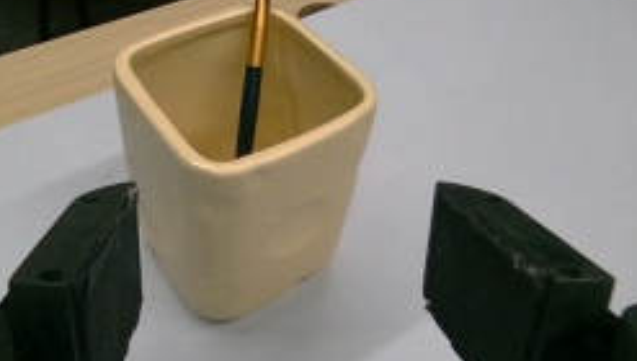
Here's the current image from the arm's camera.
Of the point at [86, 86] and the thin brush at [256, 60], the one in front from the camera's view is the thin brush at [256, 60].
The thin brush at [256, 60] and the cup at [246, 161] sit about 6.5 cm from each other.
Of the pair the point at [499, 321] and the cup at [246, 161], the one farther out is the cup at [246, 161].
Straight-line distance, the point at [635, 153] to the point at [86, 86]: 37.4 cm.
The point at [45, 9] has a depth from the camera of 128.8 cm.
The z-distance from the camera to the point at [635, 153] is 38.8 cm.
Between the point at [398, 86] and the point at [210, 284], the one that lies farther from the camera is the point at [398, 86].
In this image, the depth of the point at [597, 336] is roughly 8.0 cm.
